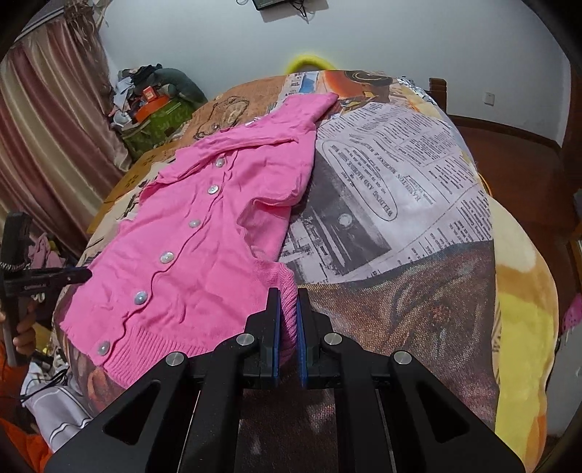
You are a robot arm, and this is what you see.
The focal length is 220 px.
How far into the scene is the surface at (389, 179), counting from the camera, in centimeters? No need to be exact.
18 centimeters
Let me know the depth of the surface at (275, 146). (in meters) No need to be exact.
0.28 meters
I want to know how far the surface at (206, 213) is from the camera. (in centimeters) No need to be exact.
24 centimeters
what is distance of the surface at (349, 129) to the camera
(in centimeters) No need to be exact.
27 centimeters
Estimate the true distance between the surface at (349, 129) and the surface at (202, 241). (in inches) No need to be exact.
9 inches
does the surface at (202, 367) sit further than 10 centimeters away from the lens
no
